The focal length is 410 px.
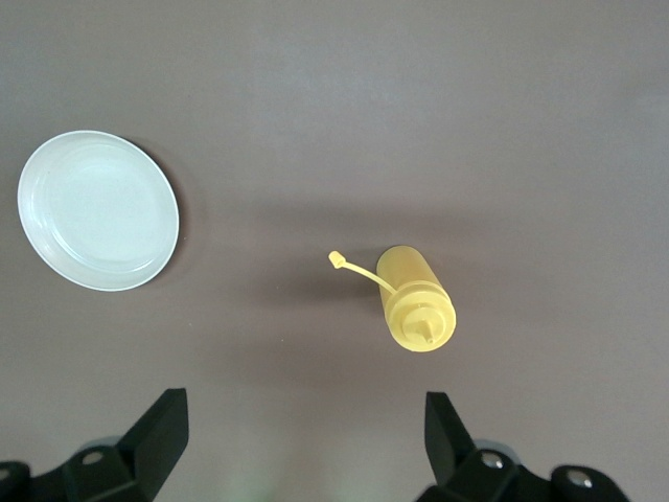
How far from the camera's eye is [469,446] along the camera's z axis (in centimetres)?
11.4

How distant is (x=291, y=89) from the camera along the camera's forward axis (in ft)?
1.547

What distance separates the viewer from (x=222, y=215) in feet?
1.682

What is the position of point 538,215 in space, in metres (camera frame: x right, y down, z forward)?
(0.252, -0.046, 0.503)

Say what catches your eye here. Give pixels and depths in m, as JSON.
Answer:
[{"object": "yellow squeeze bottle", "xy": [418, 307], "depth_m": 0.358}]

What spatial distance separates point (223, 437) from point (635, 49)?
73.1 centimetres

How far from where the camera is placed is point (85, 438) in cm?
60.8

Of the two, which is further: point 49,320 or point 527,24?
point 49,320

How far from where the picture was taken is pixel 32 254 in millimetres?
534

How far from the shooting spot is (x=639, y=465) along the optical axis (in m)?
0.599

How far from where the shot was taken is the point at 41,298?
550 mm

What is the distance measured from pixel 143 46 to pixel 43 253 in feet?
0.943

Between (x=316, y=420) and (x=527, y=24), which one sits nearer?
(x=527, y=24)

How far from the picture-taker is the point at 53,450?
615 mm

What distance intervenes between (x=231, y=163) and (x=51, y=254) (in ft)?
0.863

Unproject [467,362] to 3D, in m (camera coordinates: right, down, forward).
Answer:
(0.181, 0.152, 0.560)

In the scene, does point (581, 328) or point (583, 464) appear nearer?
point (581, 328)

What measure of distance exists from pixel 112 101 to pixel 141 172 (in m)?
0.088
